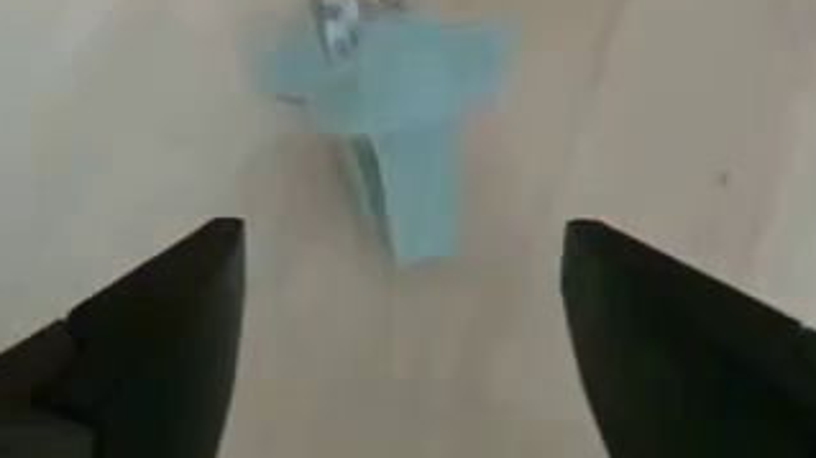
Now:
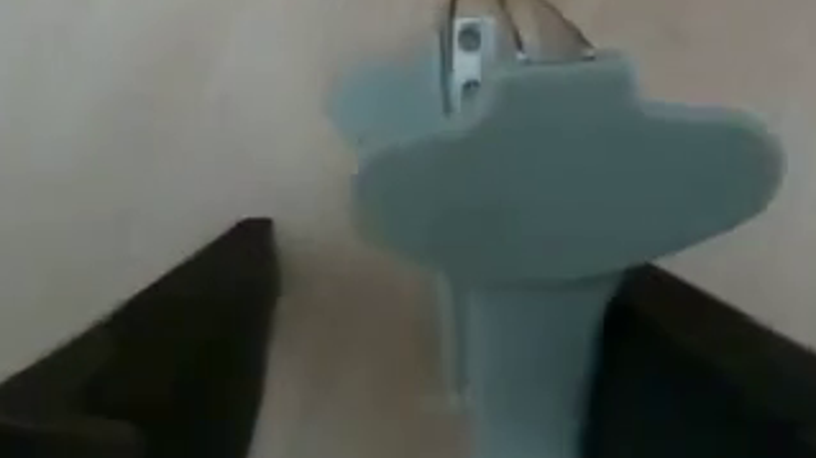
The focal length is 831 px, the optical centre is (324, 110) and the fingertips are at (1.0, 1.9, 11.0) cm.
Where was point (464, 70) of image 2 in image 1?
[333, 32]
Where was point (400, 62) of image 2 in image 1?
[286, 17]
